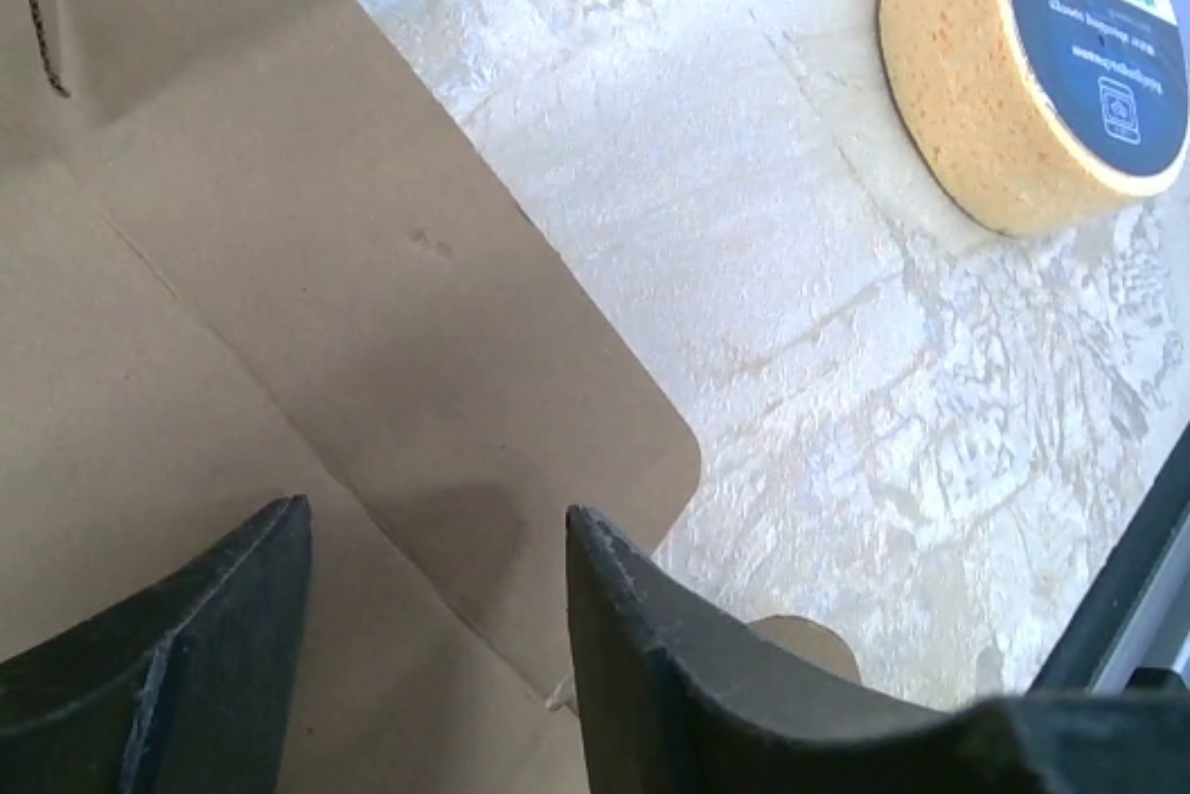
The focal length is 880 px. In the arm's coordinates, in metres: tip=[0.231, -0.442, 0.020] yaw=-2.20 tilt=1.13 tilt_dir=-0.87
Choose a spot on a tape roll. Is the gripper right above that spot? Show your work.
Tape roll: pixel (1033, 48)
Going straight down, the gripper lands at: (403, 533)
Offset right in the picture ≈ 0.168 m
Offset up in the picture ≈ 0.132 m
Picture right, in the arm's axes = (cos(yaw), sin(yaw)) = (cos(-2.20), sin(-2.20)) = (-0.589, -0.808)
Picture up, in the arm's axes = (-sin(yaw), cos(yaw)) = (0.808, -0.589)
Move = offset right × picture right + offset up × picture up = 0.168 × (-0.589, -0.808) + 0.132 × (0.808, -0.589) = (0.008, -0.213) m
Goal = tip + move = (0.231, -0.442) + (0.008, -0.213) = (0.239, -0.655) m
Distance to move = √(0.008² + (-0.213)²) = 0.213 m
Lined up (within 0.02 m)? 0.213 ≥ 0.02, so no
